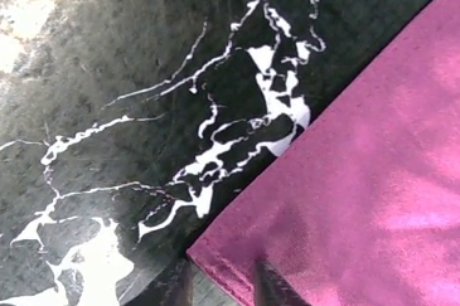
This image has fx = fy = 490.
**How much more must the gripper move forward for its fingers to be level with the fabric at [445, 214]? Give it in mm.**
13

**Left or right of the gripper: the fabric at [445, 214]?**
right

